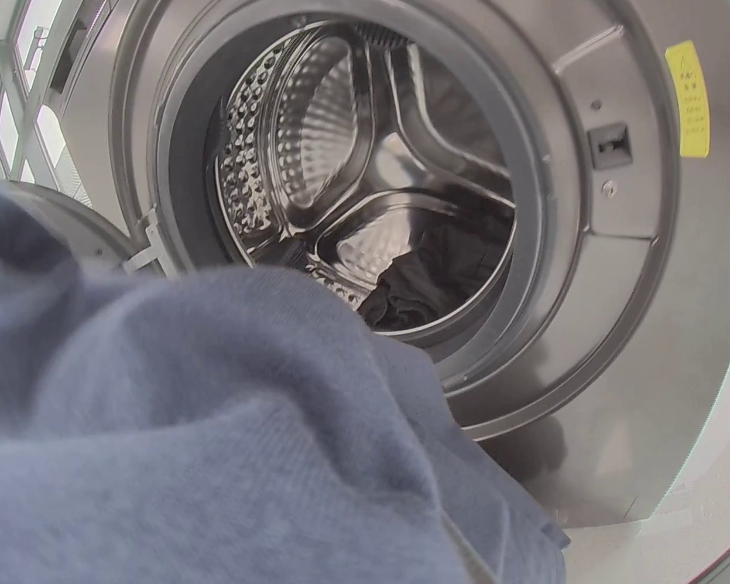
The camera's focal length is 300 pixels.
Need depth of the spot at pixel (524, 344) from the camera. Measure in cm. Answer in a sentence.
From the viewpoint of this photo, the spot at pixel (524, 344) is 19.3 centimetres away.
Need depth of the spot at pixel (479, 237) from the camera. Measure in cm. Answer in a sentence.
From the viewpoint of this photo, the spot at pixel (479, 237) is 33.4 centimetres away.
Need depth of the spot at pixel (355, 4) from the camera. Measure in cm. Answer in a sentence.
From the viewpoint of this photo, the spot at pixel (355, 4) is 11.8 centimetres away.
Need depth of the spot at pixel (473, 192) from the camera. Measure in cm. Answer in a sentence.
From the viewpoint of this photo, the spot at pixel (473, 192) is 42.0 centimetres away.
Need depth of the spot at pixel (75, 231) from the camera. Measure in cm. Answer in a sentence.
From the viewpoint of this photo, the spot at pixel (75, 231) is 22.1 centimetres away.
